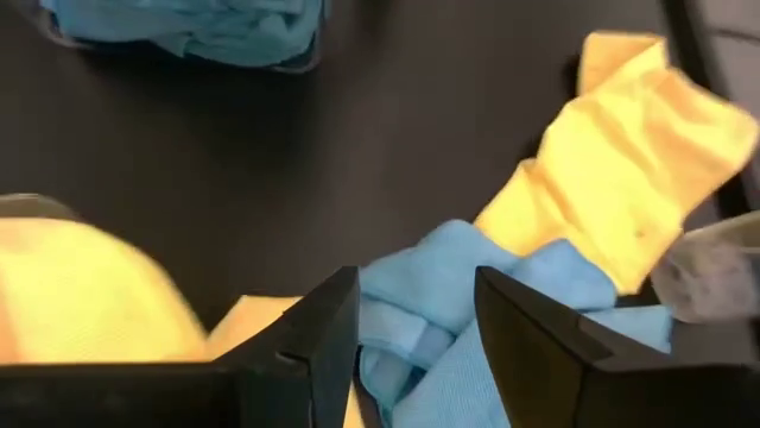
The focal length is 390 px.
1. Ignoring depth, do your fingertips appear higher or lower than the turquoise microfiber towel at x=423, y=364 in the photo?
Higher
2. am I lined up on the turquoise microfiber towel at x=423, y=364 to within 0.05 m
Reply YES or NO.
NO
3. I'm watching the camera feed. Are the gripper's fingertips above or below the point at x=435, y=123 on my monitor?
Below
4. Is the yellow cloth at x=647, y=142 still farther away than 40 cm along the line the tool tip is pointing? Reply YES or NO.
NO
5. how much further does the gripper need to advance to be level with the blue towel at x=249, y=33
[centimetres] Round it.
23 cm
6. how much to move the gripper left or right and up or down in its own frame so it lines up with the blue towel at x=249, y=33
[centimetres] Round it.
11 cm to the left, then 8 cm up
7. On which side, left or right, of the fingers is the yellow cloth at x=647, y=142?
Right
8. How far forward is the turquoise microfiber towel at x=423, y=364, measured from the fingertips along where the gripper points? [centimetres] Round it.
10 cm
